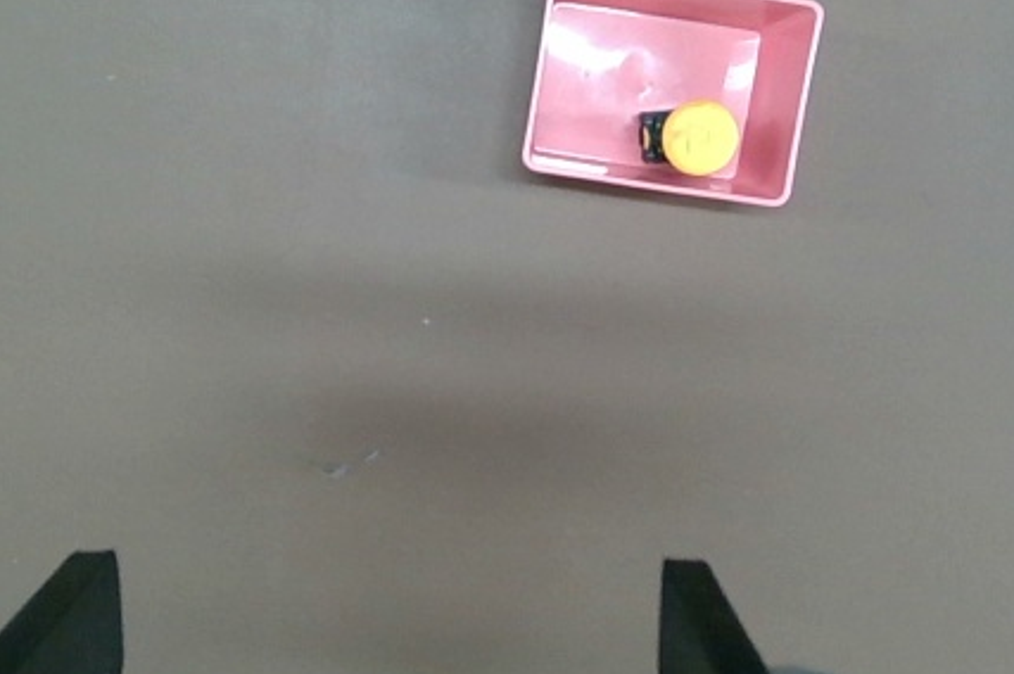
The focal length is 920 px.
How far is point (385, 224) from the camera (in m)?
0.556
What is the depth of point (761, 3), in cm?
48.6
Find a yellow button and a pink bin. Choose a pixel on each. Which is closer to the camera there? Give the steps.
Yellow button: pixel (699, 138), depth ≈ 47.1 cm
Pink bin: pixel (635, 41), depth ≈ 54.3 cm
Depths: 47.1 < 54.3
Closer: yellow button
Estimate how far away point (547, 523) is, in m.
0.581
